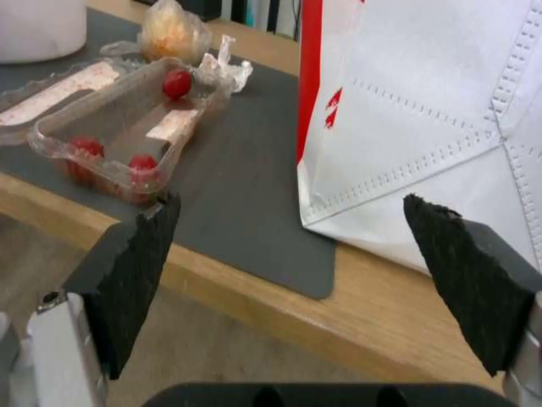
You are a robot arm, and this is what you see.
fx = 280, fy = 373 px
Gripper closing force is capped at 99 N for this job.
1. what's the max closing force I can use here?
The closing force is capped at 99 N.
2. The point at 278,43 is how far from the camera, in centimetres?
about 67.0cm
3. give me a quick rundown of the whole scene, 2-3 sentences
A wooden table with a dark grey mat holds a clear plastic container with a few small round red items, next to a knotted clear bag and some crumpled white material. A large white bag with red markings stands on the right. The open gripper's two dark fingers are in the foreground, over the table edge.
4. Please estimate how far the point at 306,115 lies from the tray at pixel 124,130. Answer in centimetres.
about 18.1cm
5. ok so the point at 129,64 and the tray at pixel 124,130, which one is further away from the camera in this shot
the point at 129,64
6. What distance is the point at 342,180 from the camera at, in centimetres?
about 21.1cm
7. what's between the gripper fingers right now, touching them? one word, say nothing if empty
Nothing
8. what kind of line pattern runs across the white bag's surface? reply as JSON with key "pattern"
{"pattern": "dotted, stitch-like seams"}
